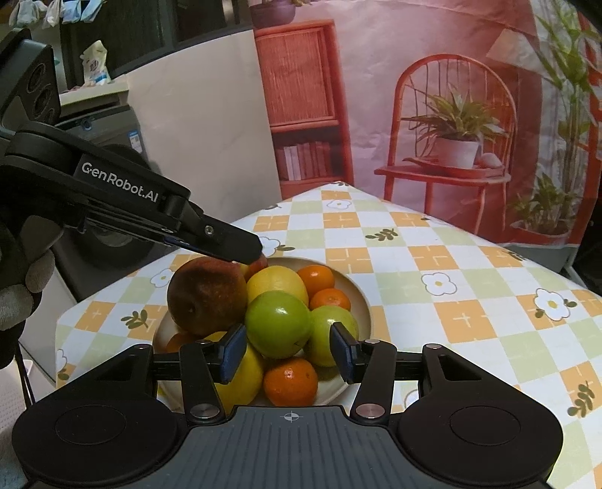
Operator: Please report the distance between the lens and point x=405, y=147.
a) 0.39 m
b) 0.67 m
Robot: b) 0.67 m
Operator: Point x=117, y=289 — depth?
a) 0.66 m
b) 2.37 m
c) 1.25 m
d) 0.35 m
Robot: d) 0.35 m
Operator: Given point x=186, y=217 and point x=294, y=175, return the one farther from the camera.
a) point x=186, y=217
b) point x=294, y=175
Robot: b) point x=294, y=175
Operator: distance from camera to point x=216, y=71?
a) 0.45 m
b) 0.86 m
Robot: b) 0.86 m
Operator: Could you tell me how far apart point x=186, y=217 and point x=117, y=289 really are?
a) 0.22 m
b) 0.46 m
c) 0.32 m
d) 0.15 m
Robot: c) 0.32 m
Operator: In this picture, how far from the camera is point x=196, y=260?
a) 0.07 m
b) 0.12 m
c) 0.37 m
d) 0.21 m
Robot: d) 0.21 m
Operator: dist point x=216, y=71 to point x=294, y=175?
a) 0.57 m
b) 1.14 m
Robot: a) 0.57 m
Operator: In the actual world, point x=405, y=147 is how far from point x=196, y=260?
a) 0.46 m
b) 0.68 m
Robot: b) 0.68 m
